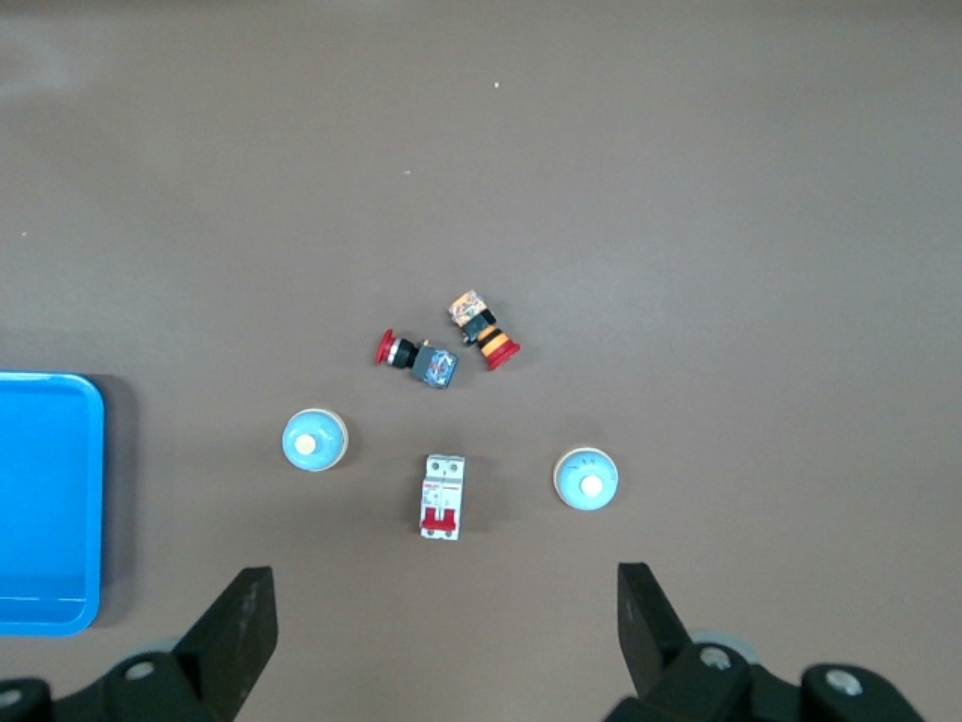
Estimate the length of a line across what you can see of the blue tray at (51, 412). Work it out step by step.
Physical size ~ 25.9 cm
Edge pixels: (51, 375), (51, 635)
Size in pixels = 635 - 375 = 260 px
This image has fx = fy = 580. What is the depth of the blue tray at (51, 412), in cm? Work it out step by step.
Depth = focal length * physical size / size in pixels = 580 * 25.9 / 260 = 57.8 cm
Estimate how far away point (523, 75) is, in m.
0.594
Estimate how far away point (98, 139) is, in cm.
59.8
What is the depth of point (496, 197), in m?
0.596
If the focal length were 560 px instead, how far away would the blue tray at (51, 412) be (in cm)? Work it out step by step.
Depth = focal length * physical size / size in pixels = 560 * 25.9 / 260 = 55.8 cm
